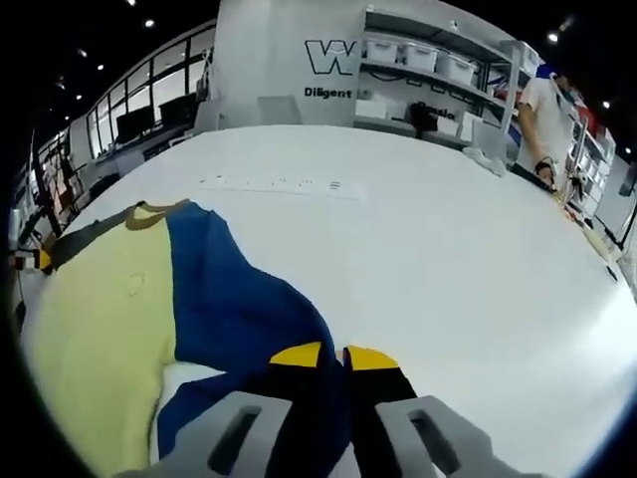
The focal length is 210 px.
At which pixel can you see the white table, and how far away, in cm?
[448,259], 19.1 cm

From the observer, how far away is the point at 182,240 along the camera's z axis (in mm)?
182

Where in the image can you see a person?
(549, 110)

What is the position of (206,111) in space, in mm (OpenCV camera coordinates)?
(-1173, -1318, 1420)

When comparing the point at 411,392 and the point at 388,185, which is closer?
the point at 411,392

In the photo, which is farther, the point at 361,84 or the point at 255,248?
the point at 361,84

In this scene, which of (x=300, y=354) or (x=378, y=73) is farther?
(x=378, y=73)

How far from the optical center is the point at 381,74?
1632mm

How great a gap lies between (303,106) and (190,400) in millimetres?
2552

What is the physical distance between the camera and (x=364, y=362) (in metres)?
0.09

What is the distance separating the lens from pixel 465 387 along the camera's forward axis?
97 millimetres

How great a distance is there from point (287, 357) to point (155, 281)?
5.86 inches

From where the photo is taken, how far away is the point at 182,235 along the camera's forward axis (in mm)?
188

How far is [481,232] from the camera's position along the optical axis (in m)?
0.24

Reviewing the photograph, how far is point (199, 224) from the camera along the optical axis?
19.7 centimetres

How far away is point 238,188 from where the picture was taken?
0.28 m

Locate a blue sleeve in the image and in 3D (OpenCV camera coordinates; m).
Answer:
(234, 300), at (-0.065, 0.035, 0.131)

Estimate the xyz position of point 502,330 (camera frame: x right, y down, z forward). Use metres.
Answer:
(0.150, 0.070, 0.127)

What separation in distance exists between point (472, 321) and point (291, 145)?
19.88 inches

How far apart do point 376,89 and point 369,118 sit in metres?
0.69
